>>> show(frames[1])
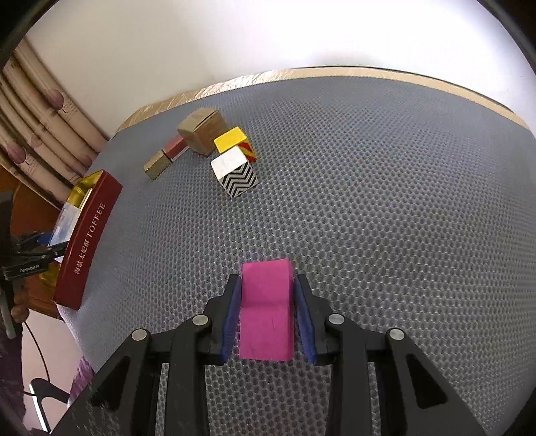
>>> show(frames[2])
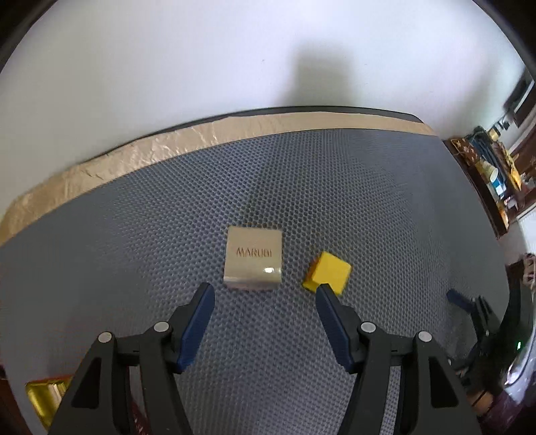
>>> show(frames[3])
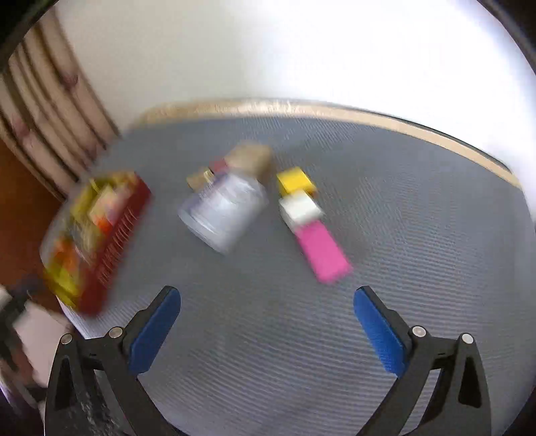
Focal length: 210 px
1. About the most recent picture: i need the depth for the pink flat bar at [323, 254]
approximately 18.3 centimeters
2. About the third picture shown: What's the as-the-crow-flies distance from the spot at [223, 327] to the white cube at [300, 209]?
approximately 13.6 centimeters
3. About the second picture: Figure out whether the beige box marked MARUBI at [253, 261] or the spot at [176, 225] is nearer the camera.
the beige box marked MARUBI at [253, 261]
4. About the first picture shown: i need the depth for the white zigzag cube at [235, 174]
approximately 17.0 centimeters
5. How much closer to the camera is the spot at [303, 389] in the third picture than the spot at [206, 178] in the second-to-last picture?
9.5 centimeters
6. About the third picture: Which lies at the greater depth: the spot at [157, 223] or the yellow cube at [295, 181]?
the spot at [157, 223]
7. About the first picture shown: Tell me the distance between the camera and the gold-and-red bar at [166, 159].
approximately 25.1 centimeters
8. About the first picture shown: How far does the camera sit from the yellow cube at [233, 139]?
approximately 18.7 centimeters
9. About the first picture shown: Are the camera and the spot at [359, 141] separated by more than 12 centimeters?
yes
